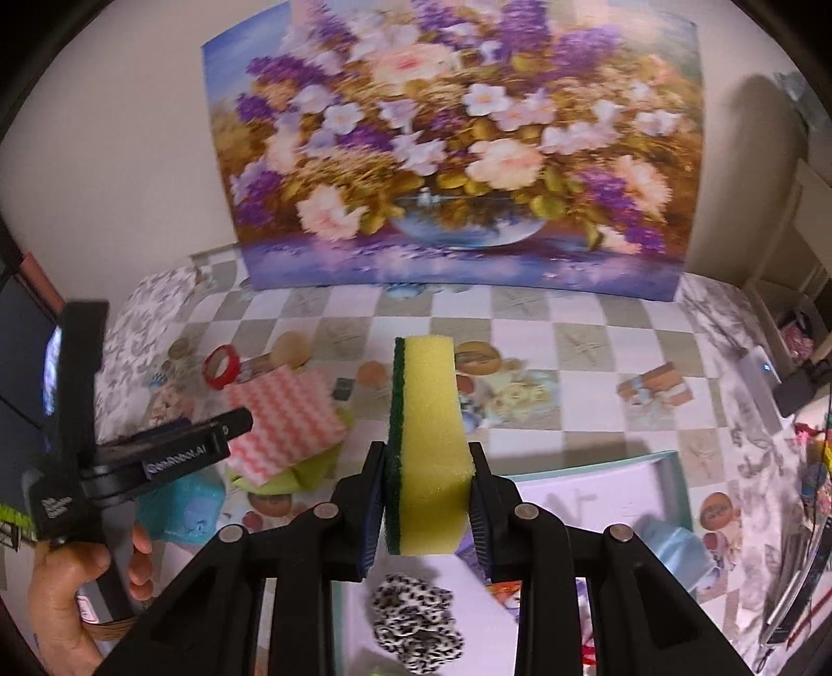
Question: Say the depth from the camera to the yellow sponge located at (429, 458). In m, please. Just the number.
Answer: 0.096

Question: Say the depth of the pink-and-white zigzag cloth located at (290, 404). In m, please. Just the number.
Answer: 0.277

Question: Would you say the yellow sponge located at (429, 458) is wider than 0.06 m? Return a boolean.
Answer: False

